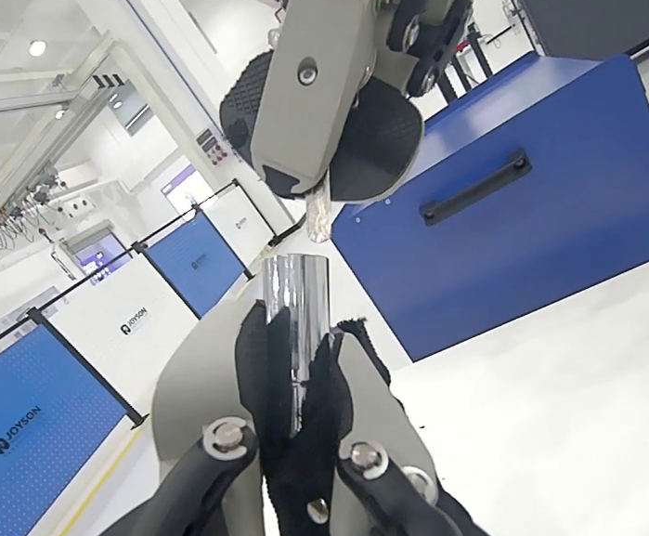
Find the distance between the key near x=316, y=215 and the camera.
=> The key near x=316, y=215 sits about 140 millimeters away.
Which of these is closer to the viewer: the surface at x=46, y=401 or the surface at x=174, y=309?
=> The surface at x=46, y=401 is closer.
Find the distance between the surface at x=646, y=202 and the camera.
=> Its depth is about 564 millimeters.
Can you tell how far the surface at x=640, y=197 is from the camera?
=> That's 563 millimeters.
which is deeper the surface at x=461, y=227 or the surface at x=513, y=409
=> The more distant is the surface at x=461, y=227.
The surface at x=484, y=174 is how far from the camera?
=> The depth is 592 millimeters.
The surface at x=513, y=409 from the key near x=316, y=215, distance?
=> Looks like 400 millimeters.
